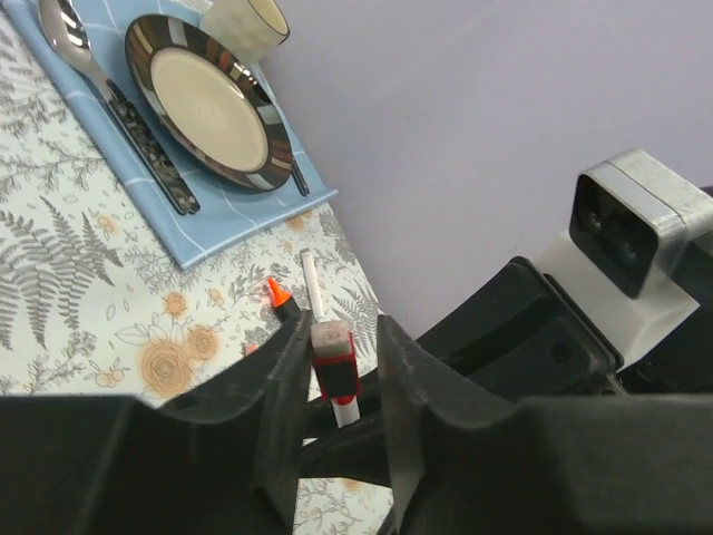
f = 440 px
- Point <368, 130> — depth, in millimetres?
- 665 millimetres.
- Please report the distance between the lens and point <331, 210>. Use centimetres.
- 65.5 centimetres.
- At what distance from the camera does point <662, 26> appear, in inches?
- 19.4 inches.
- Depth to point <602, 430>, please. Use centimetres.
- 3.2 centimetres.
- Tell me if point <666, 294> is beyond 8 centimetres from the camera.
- Yes.
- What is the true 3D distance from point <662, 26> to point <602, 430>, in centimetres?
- 64.2 centimetres.
